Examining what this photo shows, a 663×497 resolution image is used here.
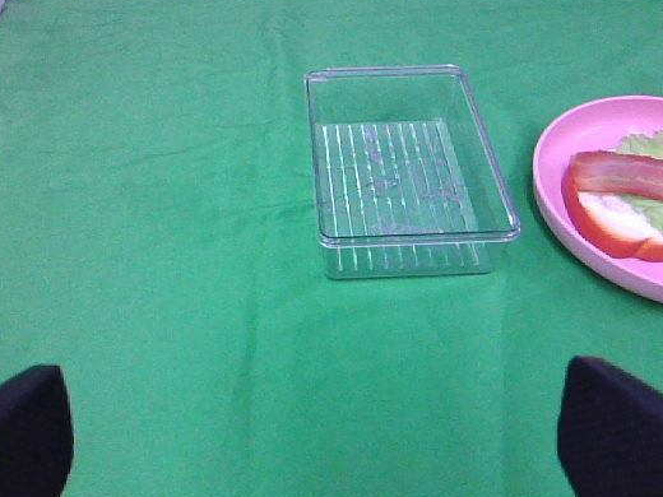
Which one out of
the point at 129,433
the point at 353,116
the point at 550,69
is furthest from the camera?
the point at 550,69

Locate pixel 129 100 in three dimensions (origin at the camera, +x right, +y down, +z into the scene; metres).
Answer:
(-0.184, -0.136, 0.569)

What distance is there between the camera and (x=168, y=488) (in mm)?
349

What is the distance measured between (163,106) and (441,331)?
0.324 m

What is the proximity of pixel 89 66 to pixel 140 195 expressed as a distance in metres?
0.190

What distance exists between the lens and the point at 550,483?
0.359 meters

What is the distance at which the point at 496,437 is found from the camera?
1.230ft

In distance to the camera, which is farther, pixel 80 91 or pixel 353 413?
pixel 80 91

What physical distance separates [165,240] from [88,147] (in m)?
0.130

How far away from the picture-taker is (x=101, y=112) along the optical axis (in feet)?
1.824

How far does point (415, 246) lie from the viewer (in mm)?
420

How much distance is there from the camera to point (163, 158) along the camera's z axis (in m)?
0.519

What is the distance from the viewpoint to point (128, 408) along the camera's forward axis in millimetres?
378

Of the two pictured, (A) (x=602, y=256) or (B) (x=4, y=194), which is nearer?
(A) (x=602, y=256)

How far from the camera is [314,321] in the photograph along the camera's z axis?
421 millimetres

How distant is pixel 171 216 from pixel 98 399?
0.153 meters

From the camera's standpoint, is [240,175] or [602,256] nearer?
[602,256]

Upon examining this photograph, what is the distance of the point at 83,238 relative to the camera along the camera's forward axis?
1.512 ft

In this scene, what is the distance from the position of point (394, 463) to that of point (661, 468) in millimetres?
285

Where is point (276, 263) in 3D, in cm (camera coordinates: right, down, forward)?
(-4.0, 1.1, 45.2)

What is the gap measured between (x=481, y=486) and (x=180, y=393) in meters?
0.183

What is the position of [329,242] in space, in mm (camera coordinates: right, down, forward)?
(-1, -4, 405)

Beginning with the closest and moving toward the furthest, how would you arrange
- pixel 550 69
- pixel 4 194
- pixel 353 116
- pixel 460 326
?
pixel 460 326 < pixel 4 194 < pixel 353 116 < pixel 550 69
